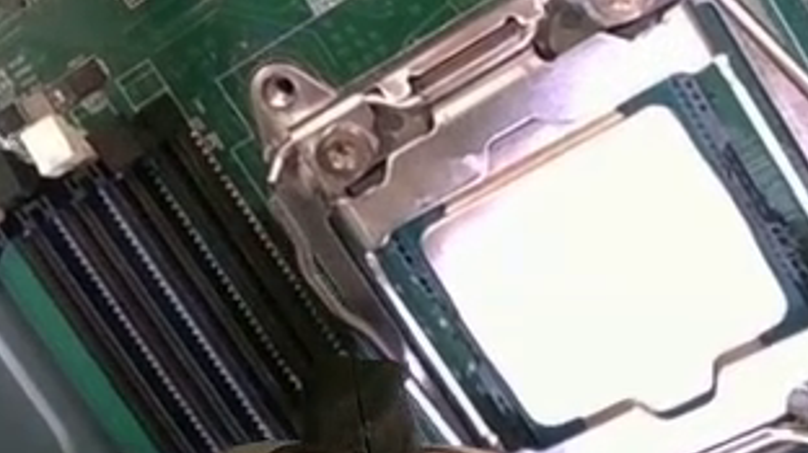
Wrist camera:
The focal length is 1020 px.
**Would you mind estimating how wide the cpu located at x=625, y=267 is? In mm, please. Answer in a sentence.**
For the cpu located at x=625, y=267, the width is 42 mm.

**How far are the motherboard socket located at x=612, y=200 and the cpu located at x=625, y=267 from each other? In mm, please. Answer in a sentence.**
In the real scene, the motherboard socket located at x=612, y=200 and the cpu located at x=625, y=267 are separated by 11 mm, point to point.

